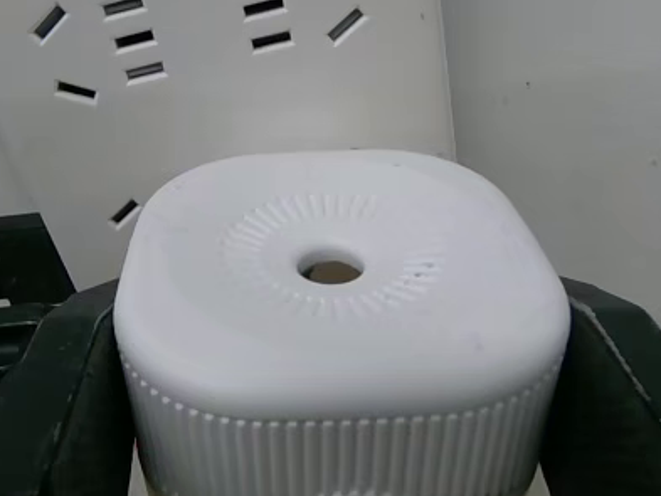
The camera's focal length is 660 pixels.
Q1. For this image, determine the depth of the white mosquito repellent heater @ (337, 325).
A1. roughly 7 cm

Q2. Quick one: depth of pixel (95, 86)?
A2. roughly 11 cm

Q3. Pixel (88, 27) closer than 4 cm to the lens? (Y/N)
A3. N

